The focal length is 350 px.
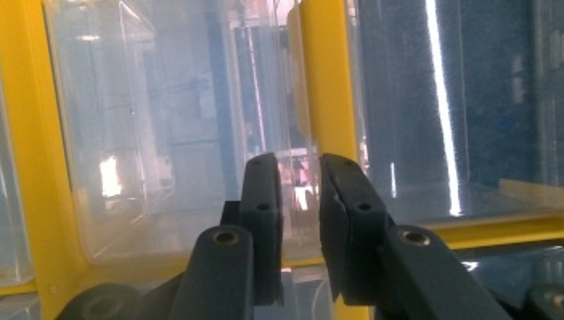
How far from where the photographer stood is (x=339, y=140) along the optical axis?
8.8 centimetres

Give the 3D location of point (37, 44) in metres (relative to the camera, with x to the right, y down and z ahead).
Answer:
(-0.059, -0.028, 0.082)

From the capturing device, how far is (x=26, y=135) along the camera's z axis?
82mm

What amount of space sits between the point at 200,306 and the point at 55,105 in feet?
0.216

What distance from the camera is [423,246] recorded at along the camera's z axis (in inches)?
2.75

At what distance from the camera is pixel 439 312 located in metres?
0.054

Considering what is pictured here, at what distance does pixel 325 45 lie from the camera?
8.5 cm

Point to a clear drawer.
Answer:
(171, 114)

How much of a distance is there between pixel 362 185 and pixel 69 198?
2.92 inches

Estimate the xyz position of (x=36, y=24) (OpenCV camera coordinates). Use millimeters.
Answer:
(-59, -33, 81)

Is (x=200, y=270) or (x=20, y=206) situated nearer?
(x=200, y=270)

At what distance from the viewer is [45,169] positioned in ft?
0.272

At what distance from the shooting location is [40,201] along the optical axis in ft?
0.273

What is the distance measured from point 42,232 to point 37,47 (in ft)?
0.148

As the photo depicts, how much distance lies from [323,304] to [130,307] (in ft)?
0.171

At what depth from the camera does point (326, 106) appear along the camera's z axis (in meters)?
0.087

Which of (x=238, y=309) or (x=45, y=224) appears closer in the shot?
(x=238, y=309)

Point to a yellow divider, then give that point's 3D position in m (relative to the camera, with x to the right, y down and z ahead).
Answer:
[326,66], at (0.011, -0.023, 0.086)
